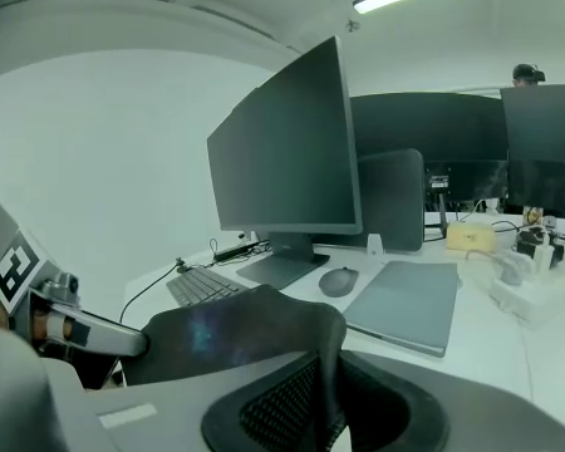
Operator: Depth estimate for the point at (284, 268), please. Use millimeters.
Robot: 482 millimeters.
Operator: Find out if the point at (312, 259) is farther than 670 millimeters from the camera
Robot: No.
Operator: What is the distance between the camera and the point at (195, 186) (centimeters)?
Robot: 99.3 centimeters.
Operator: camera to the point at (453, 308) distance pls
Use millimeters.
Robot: 184 millimeters.
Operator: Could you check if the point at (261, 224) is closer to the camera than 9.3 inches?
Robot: No.
